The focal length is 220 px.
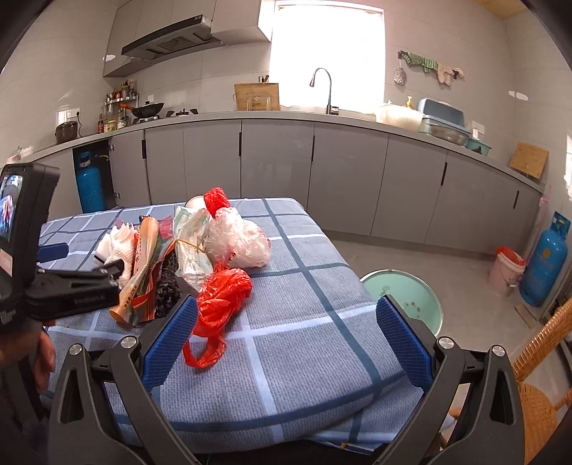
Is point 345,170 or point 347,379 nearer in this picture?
point 347,379

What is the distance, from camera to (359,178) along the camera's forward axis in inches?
47.50

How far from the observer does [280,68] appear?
1.417m

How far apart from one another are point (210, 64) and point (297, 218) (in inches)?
74.89

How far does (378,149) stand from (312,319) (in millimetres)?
1144

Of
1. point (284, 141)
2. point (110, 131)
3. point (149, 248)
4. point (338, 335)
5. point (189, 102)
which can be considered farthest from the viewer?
point (189, 102)

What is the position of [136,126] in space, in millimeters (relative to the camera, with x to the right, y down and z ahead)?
(-1149, -830, 1247)

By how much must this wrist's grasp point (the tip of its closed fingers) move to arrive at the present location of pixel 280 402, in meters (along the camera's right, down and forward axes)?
(-0.006, 0.113, 0.026)

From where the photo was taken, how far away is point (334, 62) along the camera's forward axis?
1328mm

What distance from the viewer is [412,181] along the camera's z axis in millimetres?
1141

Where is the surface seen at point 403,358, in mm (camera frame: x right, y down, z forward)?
(52, 55, 77)

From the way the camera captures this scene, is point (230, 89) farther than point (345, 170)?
Yes

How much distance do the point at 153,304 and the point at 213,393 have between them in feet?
0.430

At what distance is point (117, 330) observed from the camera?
193 millimetres

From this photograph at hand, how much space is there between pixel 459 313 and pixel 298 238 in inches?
41.40

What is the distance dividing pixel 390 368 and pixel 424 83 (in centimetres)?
201.8

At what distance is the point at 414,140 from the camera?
102.9 cm

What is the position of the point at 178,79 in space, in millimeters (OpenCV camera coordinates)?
(-1040, -1498, 1541)

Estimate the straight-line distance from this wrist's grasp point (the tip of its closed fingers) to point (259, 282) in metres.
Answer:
0.188

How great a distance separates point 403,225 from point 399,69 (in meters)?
1.268

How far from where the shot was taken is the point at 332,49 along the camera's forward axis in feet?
4.186

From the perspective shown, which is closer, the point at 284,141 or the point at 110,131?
the point at 284,141

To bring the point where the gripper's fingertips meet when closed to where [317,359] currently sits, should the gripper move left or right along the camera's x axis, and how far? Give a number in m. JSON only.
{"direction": "right", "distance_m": 0.030}

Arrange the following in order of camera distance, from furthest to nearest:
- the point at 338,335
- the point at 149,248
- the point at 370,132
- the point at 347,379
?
the point at 370,132
the point at 149,248
the point at 338,335
the point at 347,379

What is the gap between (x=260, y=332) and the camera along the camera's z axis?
0.753 ft

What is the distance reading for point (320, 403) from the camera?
0.512ft

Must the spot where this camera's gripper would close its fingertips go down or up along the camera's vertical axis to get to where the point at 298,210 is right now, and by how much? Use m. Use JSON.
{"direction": "up", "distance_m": 0.097}
